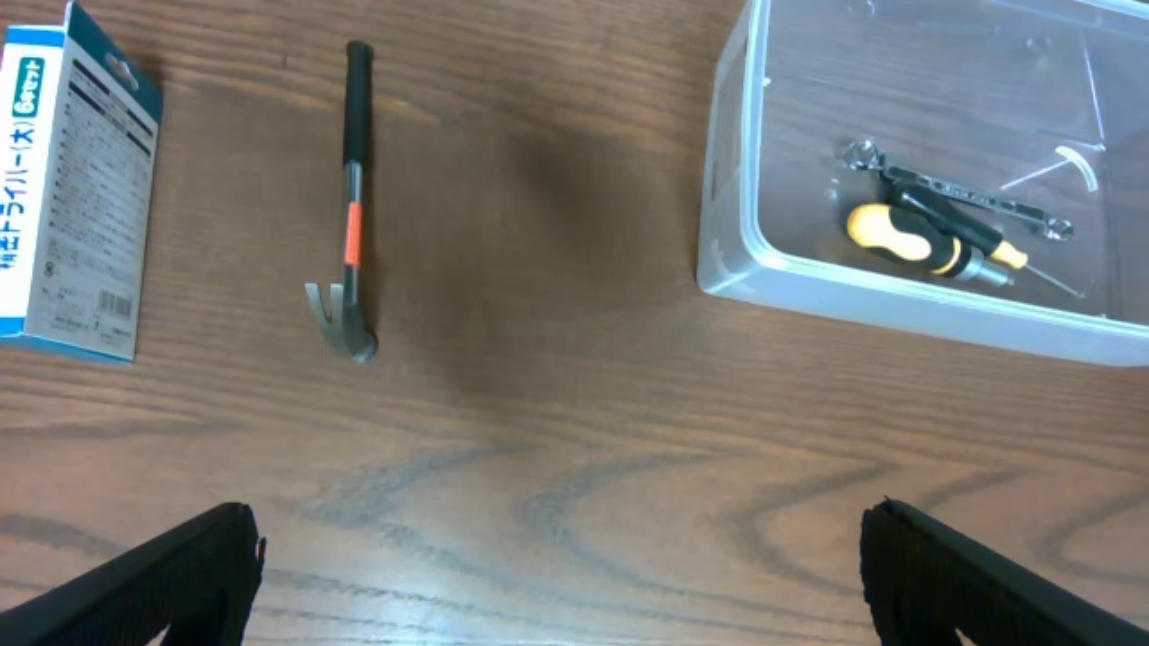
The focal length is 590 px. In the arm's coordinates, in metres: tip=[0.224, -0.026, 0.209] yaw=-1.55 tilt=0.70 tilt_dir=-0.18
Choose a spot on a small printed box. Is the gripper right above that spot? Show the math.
Small printed box: pixel (81, 104)
Going straight down, the gripper lands at: (508, 480)
Offset right in the image ≈ -0.195 m
Offset up in the image ≈ 0.160 m
Image right, in the arm's axes = (cos(yaw), sin(yaw)) = (cos(-1.55), sin(-1.55)) = (0.021, -1.000)
Image up, in the arm's axes = (-sin(yaw), cos(yaw)) = (1.000, 0.021)
Move = offset right * image right + offset up * image up = -0.195 * (0.021, -1.000) + 0.160 * (1.000, 0.021) = (0.156, 0.198) m
New position = tip + move = (0.224, -0.026) + (0.156, 0.198) = (0.380, 0.172) m
Length of the move = sqrt(0.156^2 + 0.198^2) = 0.252 m
Lined up (within 0.02 m)? 0.252 >= 0.02, so no
